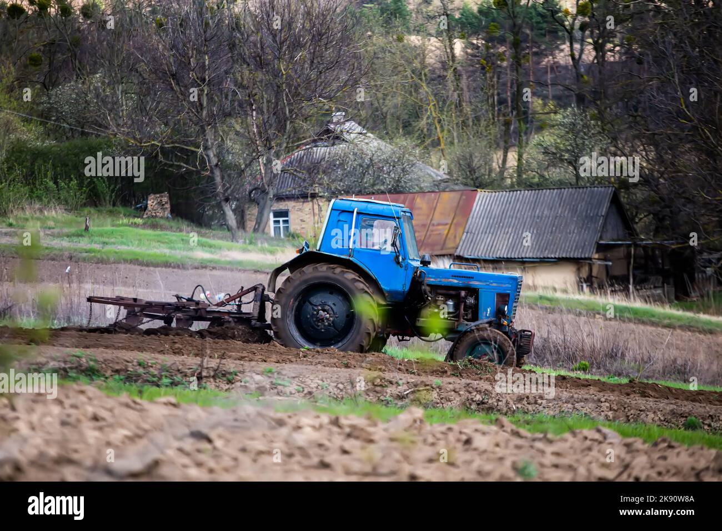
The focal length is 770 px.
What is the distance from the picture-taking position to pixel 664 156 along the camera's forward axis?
24703 mm

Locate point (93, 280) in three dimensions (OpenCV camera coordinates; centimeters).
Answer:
(-669, 38, 1919)

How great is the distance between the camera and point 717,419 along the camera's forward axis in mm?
9180

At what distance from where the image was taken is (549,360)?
15.7 m

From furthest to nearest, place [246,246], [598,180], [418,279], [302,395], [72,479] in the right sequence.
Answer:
[598,180], [246,246], [418,279], [302,395], [72,479]

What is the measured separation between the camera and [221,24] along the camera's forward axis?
32375 mm

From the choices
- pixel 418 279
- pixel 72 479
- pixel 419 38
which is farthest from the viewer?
pixel 419 38

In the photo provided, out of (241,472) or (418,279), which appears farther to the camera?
(418,279)

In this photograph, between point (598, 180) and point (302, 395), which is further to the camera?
point (598, 180)

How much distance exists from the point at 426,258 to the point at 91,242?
16029mm

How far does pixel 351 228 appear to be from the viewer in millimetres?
11758

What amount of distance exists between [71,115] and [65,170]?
5.69 metres

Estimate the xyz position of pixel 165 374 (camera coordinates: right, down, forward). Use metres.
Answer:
(-2.26, 1.27, 8.91)

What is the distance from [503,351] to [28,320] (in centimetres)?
832

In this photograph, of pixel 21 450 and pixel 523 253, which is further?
pixel 523 253

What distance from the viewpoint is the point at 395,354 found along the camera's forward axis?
1372cm

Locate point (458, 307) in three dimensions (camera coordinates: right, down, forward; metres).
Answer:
(1.53, 0.66, 12.06)

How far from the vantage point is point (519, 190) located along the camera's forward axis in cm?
3056

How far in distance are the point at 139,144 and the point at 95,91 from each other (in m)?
6.21

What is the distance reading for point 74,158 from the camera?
36000 mm

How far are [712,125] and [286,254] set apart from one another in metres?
14.3

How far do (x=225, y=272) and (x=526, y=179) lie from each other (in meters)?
20.7

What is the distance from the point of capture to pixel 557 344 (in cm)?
1575
